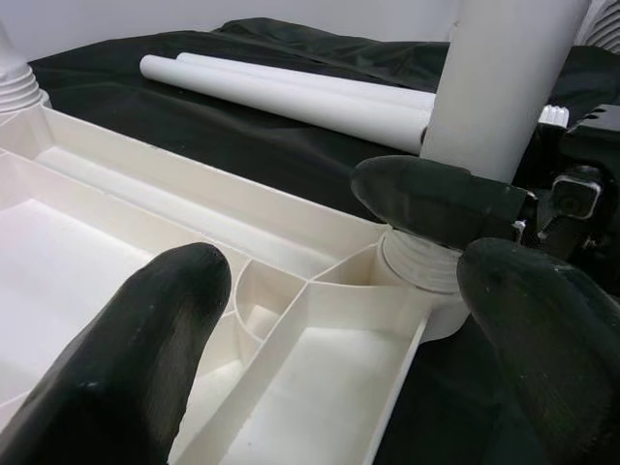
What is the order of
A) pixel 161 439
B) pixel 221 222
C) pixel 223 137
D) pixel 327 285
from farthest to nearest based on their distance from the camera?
pixel 223 137 → pixel 221 222 → pixel 327 285 → pixel 161 439

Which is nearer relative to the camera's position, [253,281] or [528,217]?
[528,217]

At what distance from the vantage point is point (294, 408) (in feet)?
0.588

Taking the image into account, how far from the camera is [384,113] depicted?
354 millimetres

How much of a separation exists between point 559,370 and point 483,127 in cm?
9.5

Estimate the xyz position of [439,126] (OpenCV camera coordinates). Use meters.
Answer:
(0.048, -0.041, 0.149)

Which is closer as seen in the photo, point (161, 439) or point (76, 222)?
point (161, 439)

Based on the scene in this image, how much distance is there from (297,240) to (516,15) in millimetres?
171

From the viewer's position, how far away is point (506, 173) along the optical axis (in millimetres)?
146

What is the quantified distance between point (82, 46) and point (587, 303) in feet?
2.008

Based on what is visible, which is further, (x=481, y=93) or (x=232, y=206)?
(x=232, y=206)

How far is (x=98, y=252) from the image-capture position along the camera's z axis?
24.6cm

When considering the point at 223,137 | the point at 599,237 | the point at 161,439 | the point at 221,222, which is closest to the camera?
the point at 161,439

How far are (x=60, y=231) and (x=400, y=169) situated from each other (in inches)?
9.07

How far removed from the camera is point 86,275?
0.757 ft

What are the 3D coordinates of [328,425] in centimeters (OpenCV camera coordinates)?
(0.7, 8.5, 17.4)

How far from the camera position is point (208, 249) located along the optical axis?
97 millimetres

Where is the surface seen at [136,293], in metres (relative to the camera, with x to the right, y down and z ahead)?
(-0.032, 0.010, 0.070)

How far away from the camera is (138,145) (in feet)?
0.932

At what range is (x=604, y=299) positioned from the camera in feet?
0.221

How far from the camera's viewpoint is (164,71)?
462 mm

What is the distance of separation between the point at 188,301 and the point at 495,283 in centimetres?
6.4
